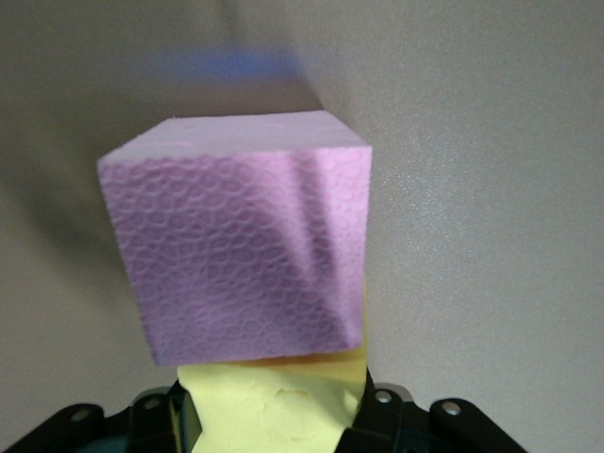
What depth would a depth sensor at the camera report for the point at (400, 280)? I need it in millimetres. 171
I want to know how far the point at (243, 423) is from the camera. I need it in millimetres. 121
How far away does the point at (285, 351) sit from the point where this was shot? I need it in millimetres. 102
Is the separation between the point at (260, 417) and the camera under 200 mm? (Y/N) Y
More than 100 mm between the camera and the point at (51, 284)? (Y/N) Y
